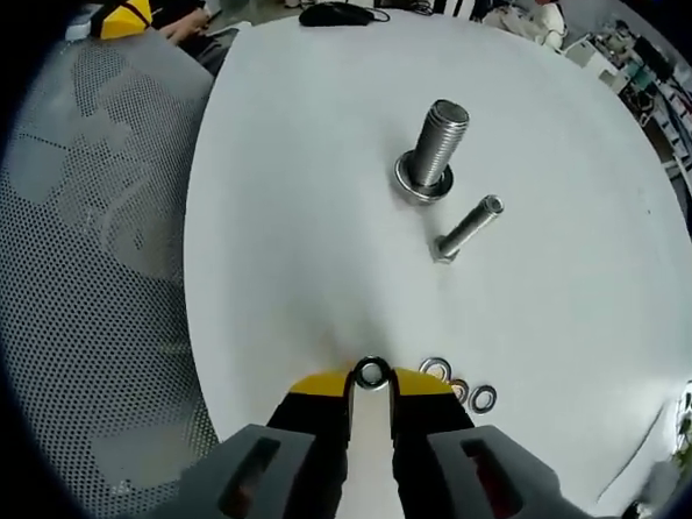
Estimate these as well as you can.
How far into the scene is the small steel washer near (371, 374), counting from the camera? Roughly is fine.
12 cm.
Need depth of the thick threaded stud near (434, 142) from the camera. Roughly is fine.
10 cm.
Nearer to camera: the white table near (286, 218), or the thinner bolt near (466, 227)?
The thinner bolt.
Give me the range from the camera to the spot at pixel (162, 304). Roughly is fine.
15 cm.
Estimate depth: the spot at pixel (504, 129). Roughly is fine.
18 cm.
